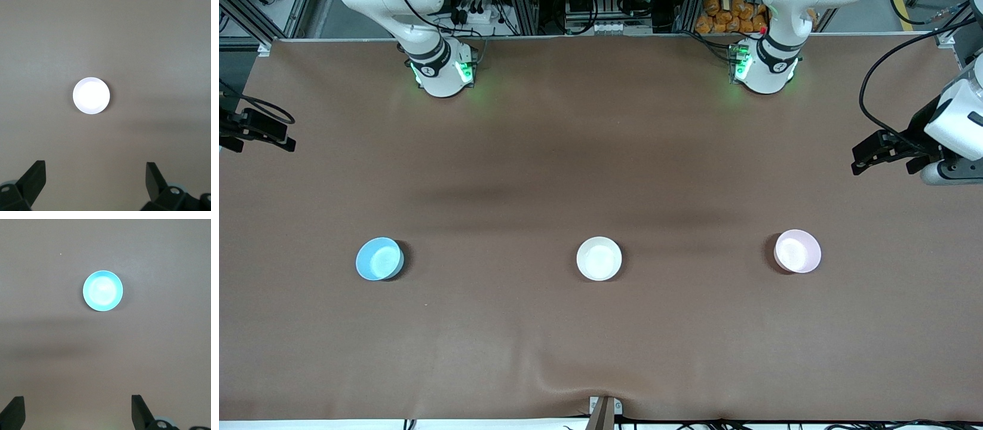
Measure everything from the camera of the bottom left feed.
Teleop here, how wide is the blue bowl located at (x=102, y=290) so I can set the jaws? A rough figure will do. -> The blue bowl located at (x=102, y=290) measures 5 inches across.
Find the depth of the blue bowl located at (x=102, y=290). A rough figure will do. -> Looking through the camera, the blue bowl located at (x=102, y=290) is about 23 inches away.
